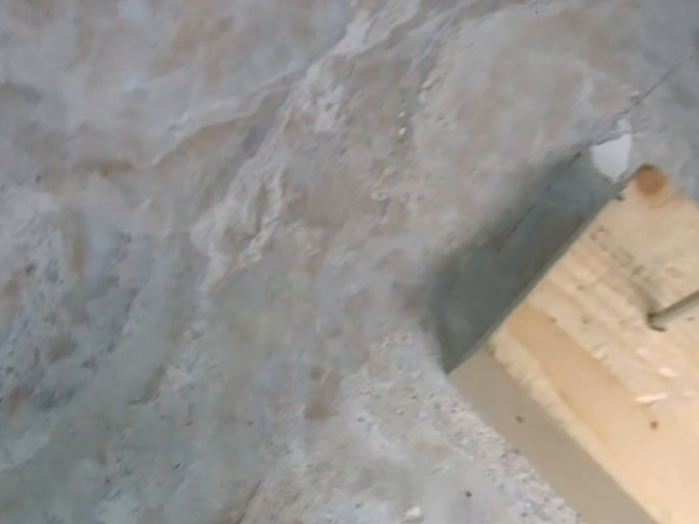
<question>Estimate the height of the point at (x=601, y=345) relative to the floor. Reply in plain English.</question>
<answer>The point at (x=601, y=345) is 0.038 metres above the floor.</answer>
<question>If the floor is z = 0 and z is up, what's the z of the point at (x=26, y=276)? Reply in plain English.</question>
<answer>Relative to the floor, the height of the point at (x=26, y=276) is 0.000 metres.</answer>
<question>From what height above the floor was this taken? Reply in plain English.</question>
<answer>The camera is 0.192 metres above the floor.</answer>
